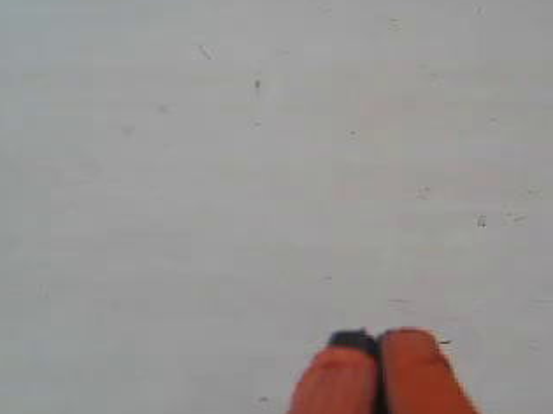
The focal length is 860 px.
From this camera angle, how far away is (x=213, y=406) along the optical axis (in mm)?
339

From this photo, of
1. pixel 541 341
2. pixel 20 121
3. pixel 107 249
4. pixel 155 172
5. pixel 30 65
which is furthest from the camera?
pixel 30 65

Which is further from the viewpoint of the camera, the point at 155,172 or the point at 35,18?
the point at 35,18

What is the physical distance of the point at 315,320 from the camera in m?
0.37

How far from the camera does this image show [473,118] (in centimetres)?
47.9

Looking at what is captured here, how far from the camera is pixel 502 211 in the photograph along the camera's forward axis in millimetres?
411

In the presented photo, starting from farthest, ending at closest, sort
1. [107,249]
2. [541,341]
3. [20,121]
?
1. [20,121]
2. [107,249]
3. [541,341]

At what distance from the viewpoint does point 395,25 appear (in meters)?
0.58

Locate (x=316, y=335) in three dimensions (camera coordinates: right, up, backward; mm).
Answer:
(17, -53, -360)

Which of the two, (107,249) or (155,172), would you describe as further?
(155,172)

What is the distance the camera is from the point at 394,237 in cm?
40.4

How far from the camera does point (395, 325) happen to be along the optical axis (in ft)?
1.18

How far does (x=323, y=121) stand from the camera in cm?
48.9

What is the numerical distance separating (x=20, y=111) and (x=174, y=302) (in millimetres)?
199

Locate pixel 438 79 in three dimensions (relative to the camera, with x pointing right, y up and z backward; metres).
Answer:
(0.098, 0.077, -0.515)

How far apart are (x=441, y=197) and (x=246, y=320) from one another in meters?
0.12

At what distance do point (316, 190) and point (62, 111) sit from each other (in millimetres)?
171

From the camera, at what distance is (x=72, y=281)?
402mm

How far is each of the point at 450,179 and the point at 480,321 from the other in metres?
0.10

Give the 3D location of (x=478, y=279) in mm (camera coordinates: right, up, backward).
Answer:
(89, -32, -377)

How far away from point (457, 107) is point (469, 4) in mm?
140

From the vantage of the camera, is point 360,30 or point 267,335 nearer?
point 267,335

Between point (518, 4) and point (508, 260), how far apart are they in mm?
272
